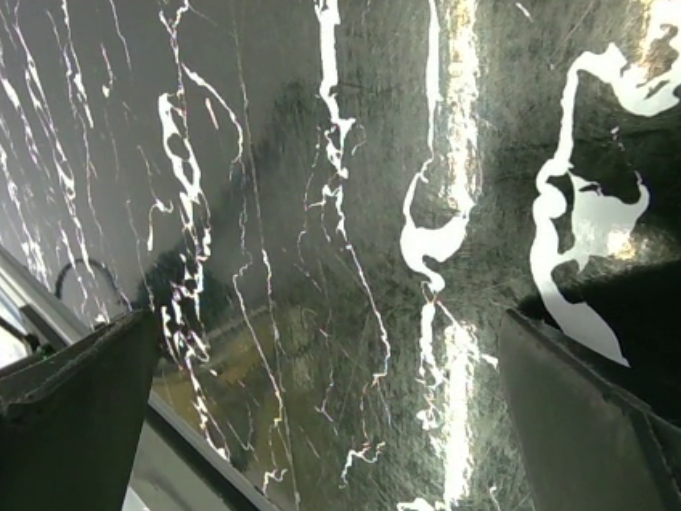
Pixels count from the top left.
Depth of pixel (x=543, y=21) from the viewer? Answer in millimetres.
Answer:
I'd estimate 118 mm.
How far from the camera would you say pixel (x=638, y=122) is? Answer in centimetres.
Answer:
The depth is 11.2 cm.
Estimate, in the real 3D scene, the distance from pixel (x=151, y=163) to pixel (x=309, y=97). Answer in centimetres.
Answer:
Close to 12.1 cm.
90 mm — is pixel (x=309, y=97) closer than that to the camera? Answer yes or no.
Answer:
No.
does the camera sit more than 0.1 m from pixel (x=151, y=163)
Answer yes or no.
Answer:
Yes.
